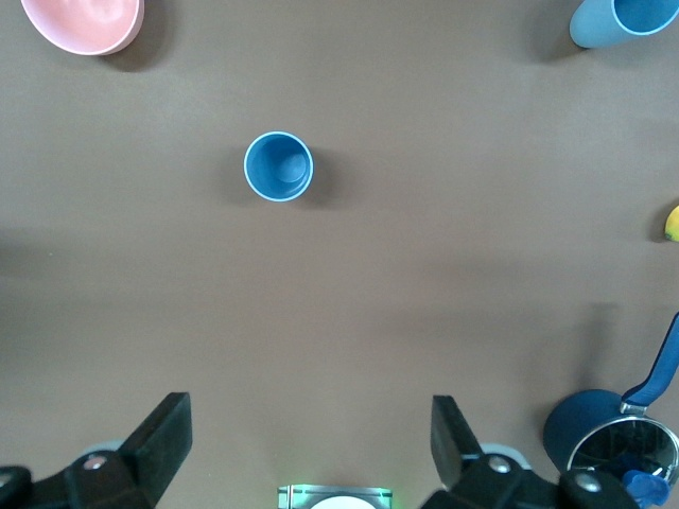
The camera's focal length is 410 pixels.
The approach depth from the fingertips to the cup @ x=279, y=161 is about 16.5 inches.
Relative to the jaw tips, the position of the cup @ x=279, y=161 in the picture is higher.
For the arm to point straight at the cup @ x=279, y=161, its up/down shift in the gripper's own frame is 5.6 inches up.
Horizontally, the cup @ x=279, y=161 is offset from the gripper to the left.
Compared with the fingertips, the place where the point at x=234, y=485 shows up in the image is lower.
